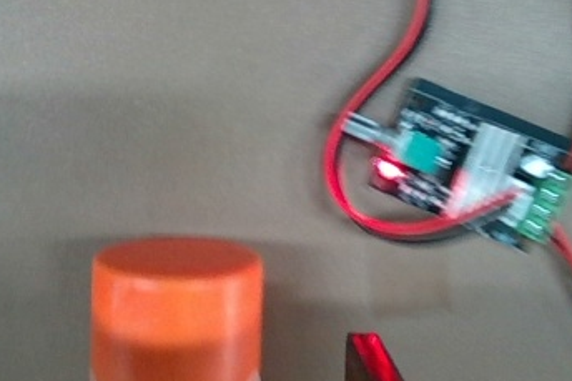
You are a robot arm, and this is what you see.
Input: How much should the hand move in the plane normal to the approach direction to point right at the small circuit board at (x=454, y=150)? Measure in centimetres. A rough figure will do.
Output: In the gripper frame, pointing the fingers straight at the small circuit board at (x=454, y=150) calls for a shift of 8cm to the right and 5cm up.
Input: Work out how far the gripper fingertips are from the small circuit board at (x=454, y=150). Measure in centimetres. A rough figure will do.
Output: Right now, the small circuit board at (x=454, y=150) is 10cm from the gripper tips.
